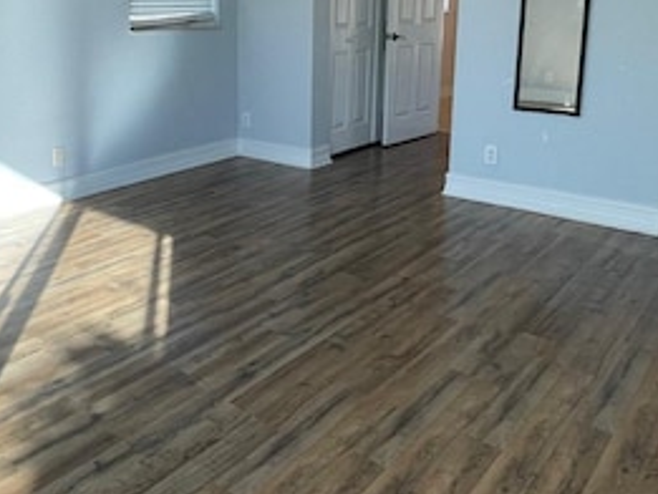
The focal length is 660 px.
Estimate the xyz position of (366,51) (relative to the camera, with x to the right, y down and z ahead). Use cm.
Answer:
(28, -154, 520)

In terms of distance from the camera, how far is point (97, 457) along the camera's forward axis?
187 cm

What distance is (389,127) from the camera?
5528mm

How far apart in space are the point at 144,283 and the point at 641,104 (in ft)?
8.66

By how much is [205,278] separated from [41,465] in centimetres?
128

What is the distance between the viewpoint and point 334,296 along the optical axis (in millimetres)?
2918

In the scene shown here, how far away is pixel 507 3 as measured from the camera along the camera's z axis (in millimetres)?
3864

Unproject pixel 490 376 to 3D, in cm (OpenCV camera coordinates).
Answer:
(49, 39, 247)

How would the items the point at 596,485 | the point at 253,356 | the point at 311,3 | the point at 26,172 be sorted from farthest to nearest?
1. the point at 311,3
2. the point at 26,172
3. the point at 253,356
4. the point at 596,485

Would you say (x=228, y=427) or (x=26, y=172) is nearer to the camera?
(x=228, y=427)

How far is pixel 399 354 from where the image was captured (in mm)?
2537

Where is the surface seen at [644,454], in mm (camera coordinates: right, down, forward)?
(803, 520, 2190)

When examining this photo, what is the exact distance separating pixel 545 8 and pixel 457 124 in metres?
0.82

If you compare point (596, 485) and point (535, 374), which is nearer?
point (596, 485)

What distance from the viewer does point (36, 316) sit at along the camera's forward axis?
2.54m

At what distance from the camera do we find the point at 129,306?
106 inches

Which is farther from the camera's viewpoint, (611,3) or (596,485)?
(611,3)

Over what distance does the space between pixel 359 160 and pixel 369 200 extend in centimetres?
101

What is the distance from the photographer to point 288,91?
474cm

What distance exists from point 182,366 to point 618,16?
2831 mm

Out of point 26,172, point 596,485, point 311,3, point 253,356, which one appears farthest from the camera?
point 311,3

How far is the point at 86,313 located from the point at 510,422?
1.51 metres

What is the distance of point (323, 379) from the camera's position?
7.68ft
